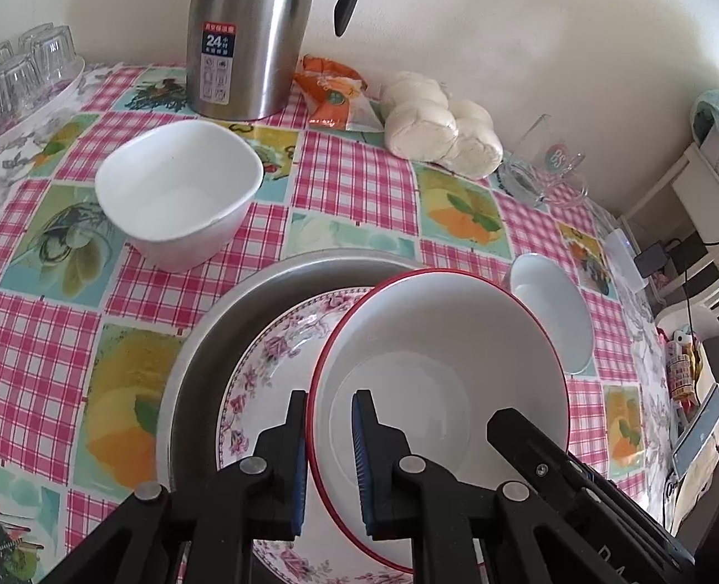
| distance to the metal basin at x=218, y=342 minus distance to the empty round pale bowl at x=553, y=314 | -139 millimeters |
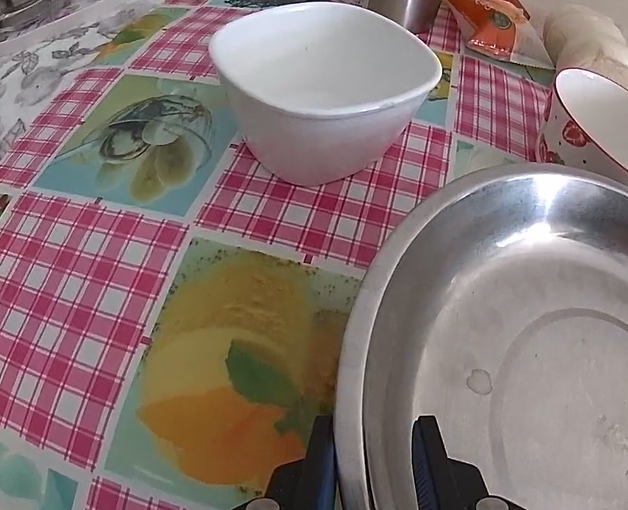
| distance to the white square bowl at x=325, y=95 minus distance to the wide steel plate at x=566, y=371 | 122 millimeters |
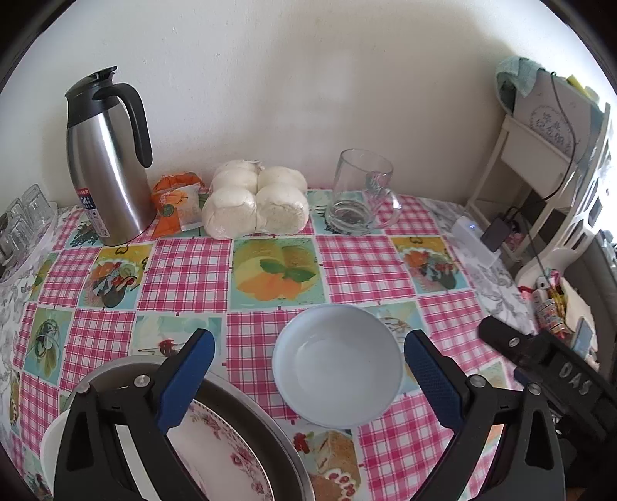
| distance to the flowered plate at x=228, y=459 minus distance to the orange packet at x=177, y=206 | -173 millimeters |
